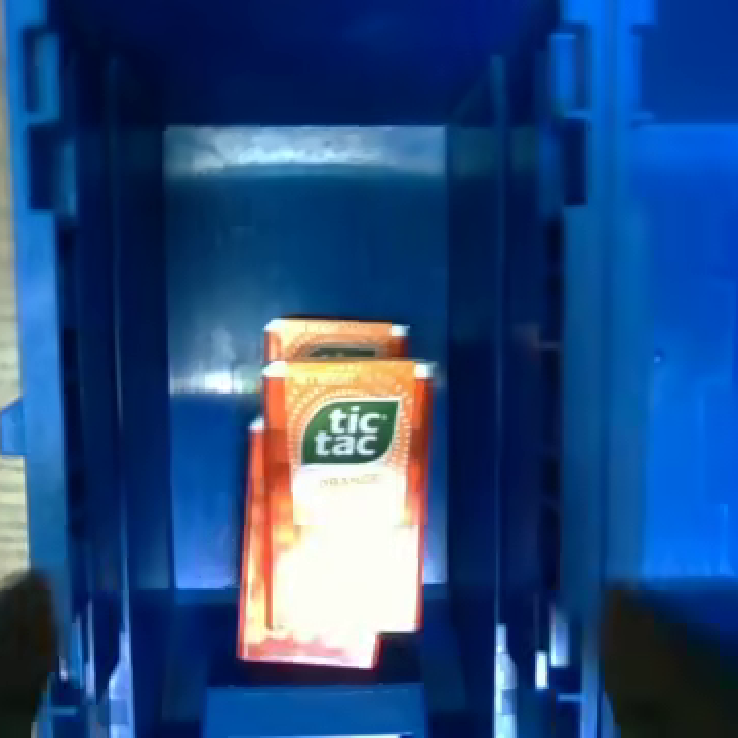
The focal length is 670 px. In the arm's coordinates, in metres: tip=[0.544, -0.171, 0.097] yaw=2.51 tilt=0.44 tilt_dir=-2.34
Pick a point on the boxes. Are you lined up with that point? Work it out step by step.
Boxes: at (326, 628)
Where the gripper would land: (302, 519)
Error right in the image ≈ 0.007 m
Error up in the image ≈ -0.027 m
Image right, in the arm's axes = (cos(yaw), sin(yaw)) = (cos(2.51), sin(2.51)) = (-0.807, 0.590)
Image up, in the arm's axes = (-sin(yaw), cos(yaw)) = (-0.590, -0.807)
Move = error right × image right + error up × image up = 0.007 × (-0.807, 0.590) + (-0.027) × (-0.590, -0.807) = (0.010, 0.026) m
New position = tip + move = (0.544, -0.171) + (0.010, 0.026) = (0.554, -0.145) m
Length of the move = √(0.010² + 0.026²) = 0.028 m
Lined up (within 0.02 m)? 0.028 ≥ 0.02, so no
